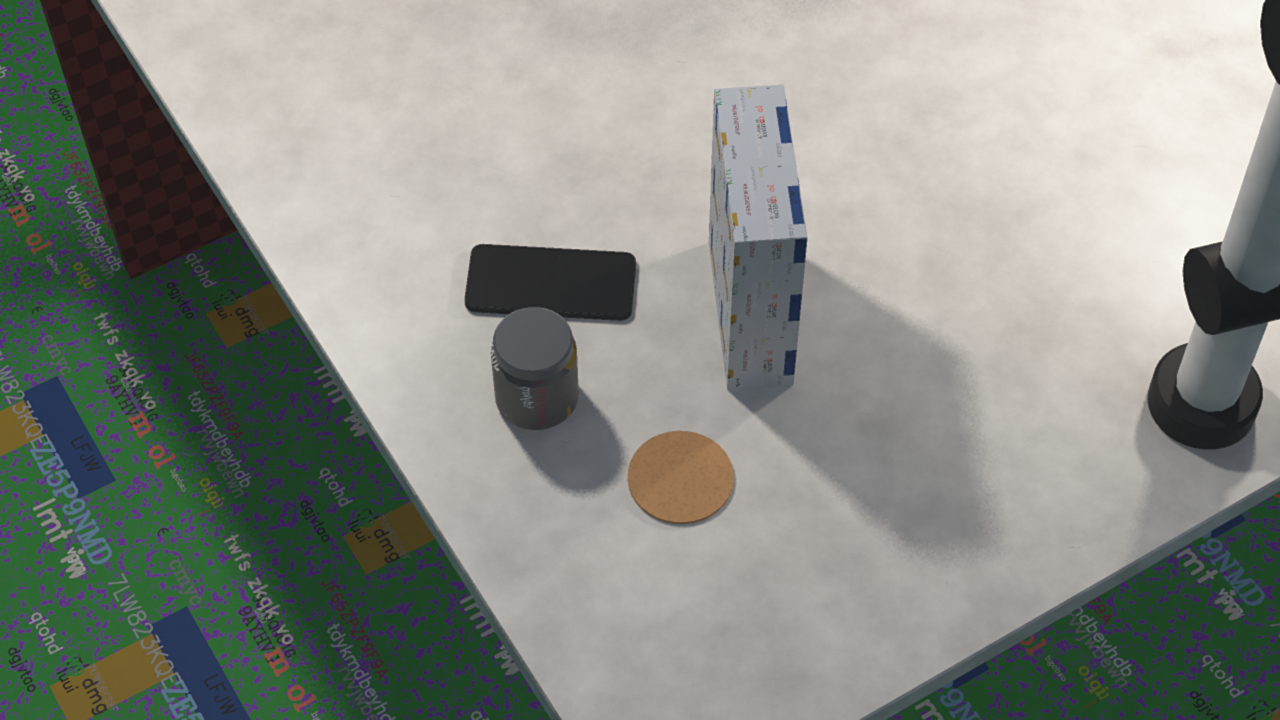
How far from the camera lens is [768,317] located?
203.6 cm

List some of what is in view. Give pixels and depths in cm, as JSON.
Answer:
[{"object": "jar", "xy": [535, 368], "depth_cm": 202.7}, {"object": "phone", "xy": [551, 281], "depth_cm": 218.5}]

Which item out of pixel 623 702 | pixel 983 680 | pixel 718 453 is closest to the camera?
pixel 623 702

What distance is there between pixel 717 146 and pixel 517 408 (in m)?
0.289

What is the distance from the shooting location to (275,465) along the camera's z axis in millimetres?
2961

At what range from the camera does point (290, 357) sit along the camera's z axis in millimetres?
3051

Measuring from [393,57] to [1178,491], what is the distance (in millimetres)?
877

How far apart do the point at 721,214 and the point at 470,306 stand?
0.882ft

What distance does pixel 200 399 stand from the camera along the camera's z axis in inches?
118.73

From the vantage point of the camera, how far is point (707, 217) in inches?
88.02

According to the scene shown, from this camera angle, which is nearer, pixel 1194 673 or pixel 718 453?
pixel 718 453

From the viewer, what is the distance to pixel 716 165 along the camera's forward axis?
2065mm

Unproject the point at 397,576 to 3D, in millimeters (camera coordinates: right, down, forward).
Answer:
(-296, 264, 2873)

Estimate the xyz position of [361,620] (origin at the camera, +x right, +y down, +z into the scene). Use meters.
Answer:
(-0.336, 0.315, 2.840)

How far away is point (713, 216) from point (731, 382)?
6.02 inches

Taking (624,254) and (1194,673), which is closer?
(624,254)

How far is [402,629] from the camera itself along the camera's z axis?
9.296 feet

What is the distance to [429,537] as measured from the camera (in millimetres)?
2903
